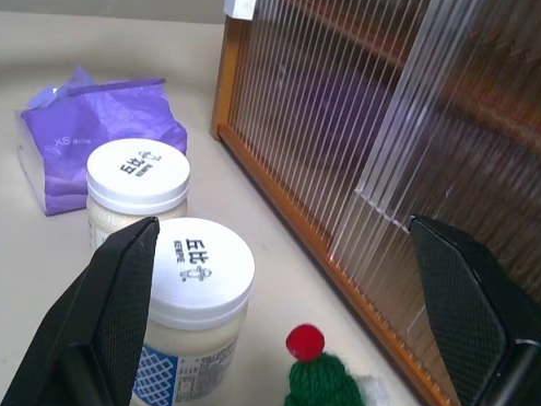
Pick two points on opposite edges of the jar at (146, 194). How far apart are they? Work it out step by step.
True size ≈ 4.9 cm
Edge pixels: (89, 194), (186, 194)
Size in the image = 186 − 89 = 97 px
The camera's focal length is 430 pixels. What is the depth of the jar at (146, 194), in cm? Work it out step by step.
Depth = focal length × true size ÷ size in the image = 430 × 4.9 ÷ 97 = 21.7 cm
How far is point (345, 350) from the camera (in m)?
0.267
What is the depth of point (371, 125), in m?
0.253
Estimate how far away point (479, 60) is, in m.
0.193
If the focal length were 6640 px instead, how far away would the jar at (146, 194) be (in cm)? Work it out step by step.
Depth = focal length × true size ÷ size in the image = 6640 × 4.9 ÷ 97 = 335.4 cm
